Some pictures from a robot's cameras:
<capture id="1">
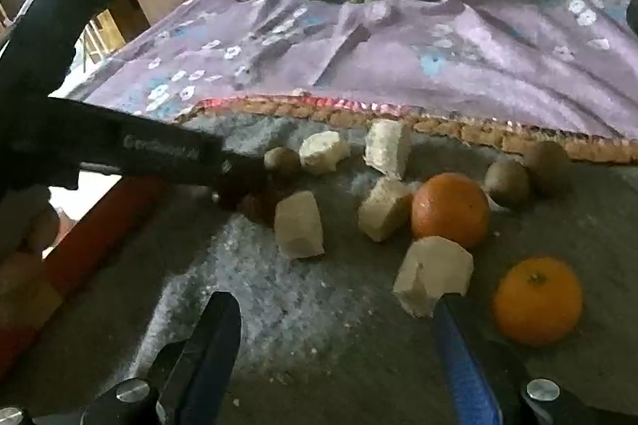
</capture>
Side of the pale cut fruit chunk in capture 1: right.
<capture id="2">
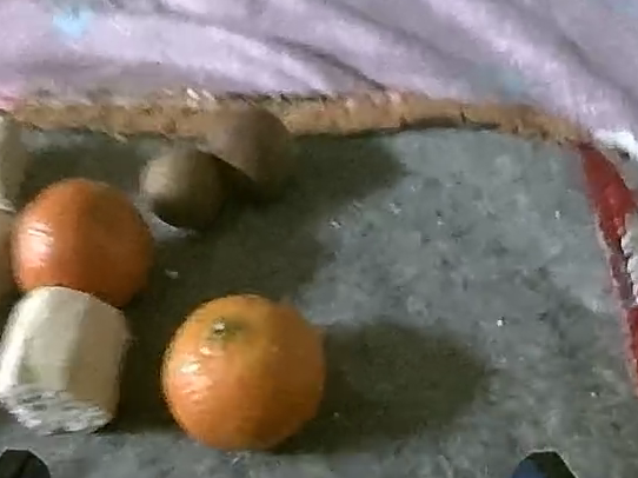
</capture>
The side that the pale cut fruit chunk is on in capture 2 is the left.
